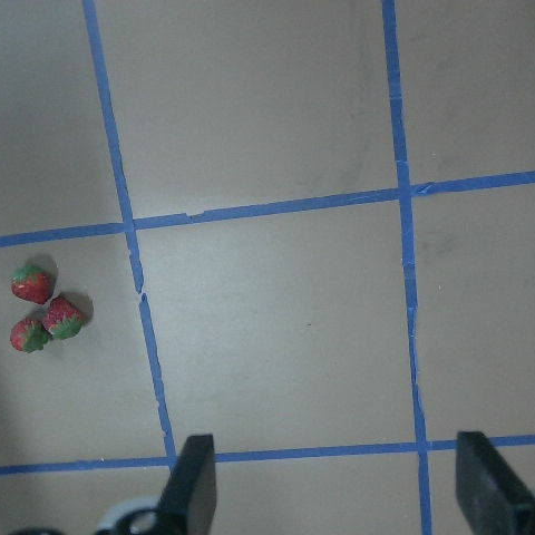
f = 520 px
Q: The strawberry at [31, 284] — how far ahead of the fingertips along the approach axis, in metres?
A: Roughly 0.298 m.
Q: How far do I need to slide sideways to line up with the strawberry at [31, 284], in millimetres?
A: Should be 248 mm to the left.
